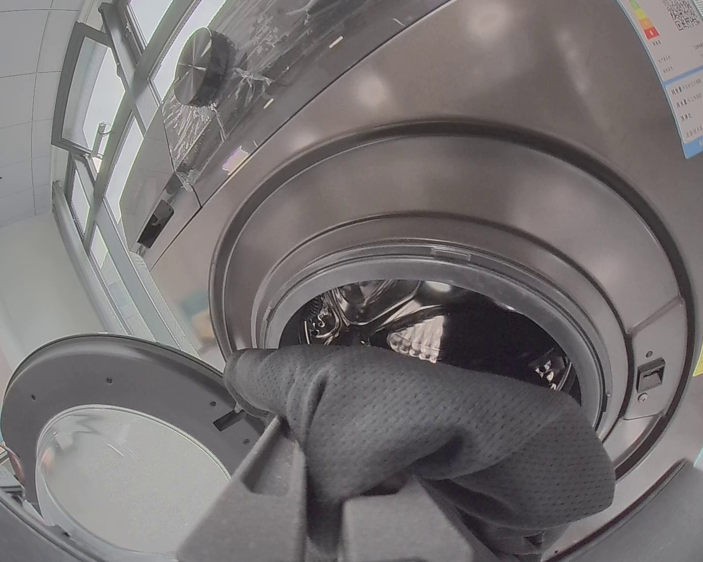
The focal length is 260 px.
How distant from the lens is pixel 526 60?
0.271 ft

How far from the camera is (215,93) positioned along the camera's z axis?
5.40 inches

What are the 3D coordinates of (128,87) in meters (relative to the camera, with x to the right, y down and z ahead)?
(-1.297, -1.138, 0.947)

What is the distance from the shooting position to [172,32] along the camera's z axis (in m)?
0.814

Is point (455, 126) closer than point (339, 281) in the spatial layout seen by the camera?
Yes

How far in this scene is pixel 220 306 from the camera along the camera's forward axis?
267 millimetres

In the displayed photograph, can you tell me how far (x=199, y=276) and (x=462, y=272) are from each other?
0.251 meters

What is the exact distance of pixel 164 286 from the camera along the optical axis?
12.01 inches

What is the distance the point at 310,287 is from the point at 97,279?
3966 millimetres

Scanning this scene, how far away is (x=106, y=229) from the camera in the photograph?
6.113 feet

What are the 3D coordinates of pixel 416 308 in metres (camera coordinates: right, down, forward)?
(0.123, 0.053, 0.497)

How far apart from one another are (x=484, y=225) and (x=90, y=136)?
312.3cm

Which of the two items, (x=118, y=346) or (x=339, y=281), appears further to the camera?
(x=118, y=346)

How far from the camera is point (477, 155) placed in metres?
0.116

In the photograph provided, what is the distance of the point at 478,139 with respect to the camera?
0.112 metres

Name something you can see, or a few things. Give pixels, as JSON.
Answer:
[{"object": "black garment", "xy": [427, 425]}]

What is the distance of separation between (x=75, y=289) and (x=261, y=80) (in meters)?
4.032

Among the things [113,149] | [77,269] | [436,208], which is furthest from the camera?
[77,269]
